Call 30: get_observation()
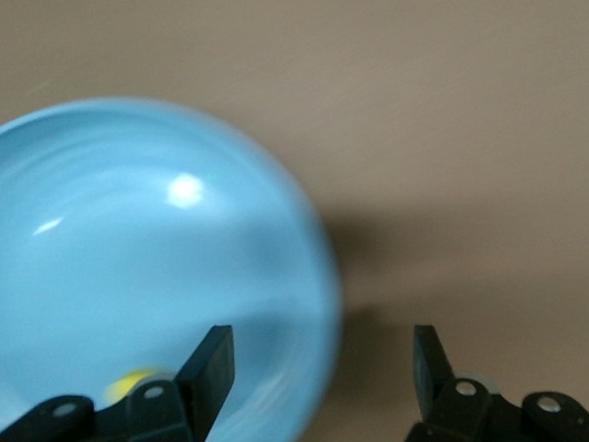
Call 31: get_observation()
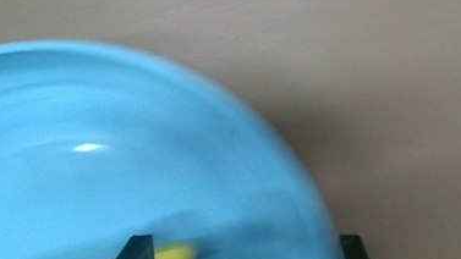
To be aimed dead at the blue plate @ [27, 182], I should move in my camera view up.
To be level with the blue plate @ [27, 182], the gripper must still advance 1.6 cm.
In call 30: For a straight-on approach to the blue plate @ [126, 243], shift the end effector 10.0 cm left and 2.8 cm up.
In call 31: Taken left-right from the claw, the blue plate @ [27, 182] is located 8.4 cm left.
